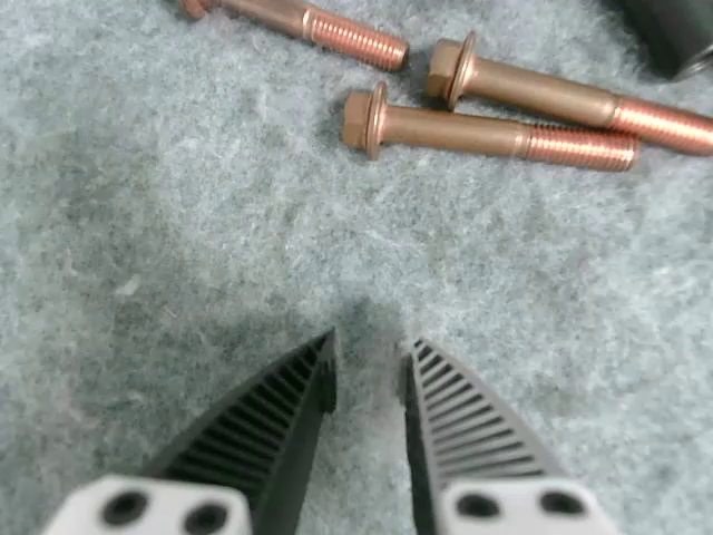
So how far away from us is the point at column 60, row 138 in this picture?
approx. 15.1 centimetres

Tell me the distance between the point at column 282, row 123 and the point at column 85, row 113.
approx. 6.2 centimetres

Can you measure the point at column 710, row 173 to the point at column 357, row 499?
approx. 11.9 centimetres

How far does the camera sit from the point at column 487, row 498?
approx. 7.3 centimetres

How far away from the viewer does the point at column 85, row 113 sit?
approx. 15.1 centimetres

